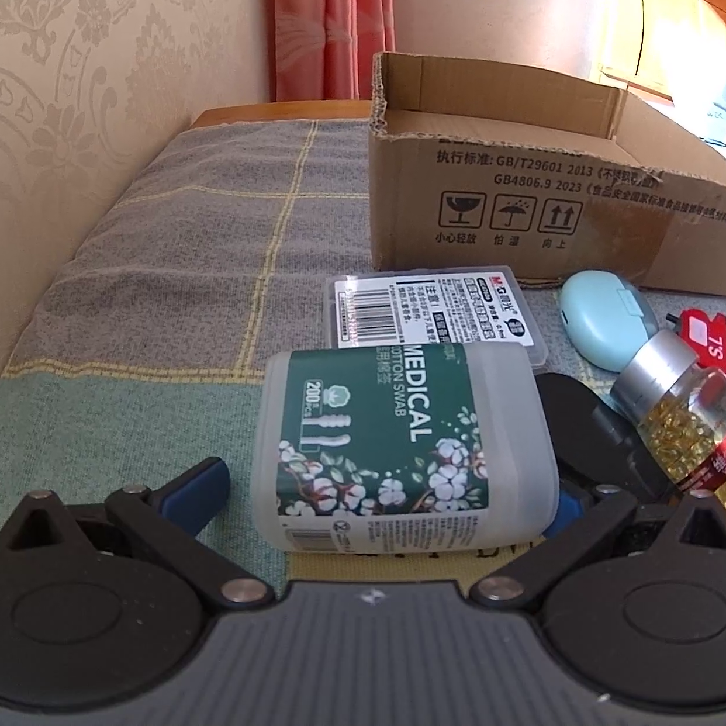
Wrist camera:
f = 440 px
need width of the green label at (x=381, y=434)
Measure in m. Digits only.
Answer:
0.054
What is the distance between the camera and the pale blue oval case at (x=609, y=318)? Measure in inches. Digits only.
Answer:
7.0
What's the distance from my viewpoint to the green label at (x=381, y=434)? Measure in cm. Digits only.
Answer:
11.6
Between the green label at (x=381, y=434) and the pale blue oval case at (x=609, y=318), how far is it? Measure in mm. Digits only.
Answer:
128
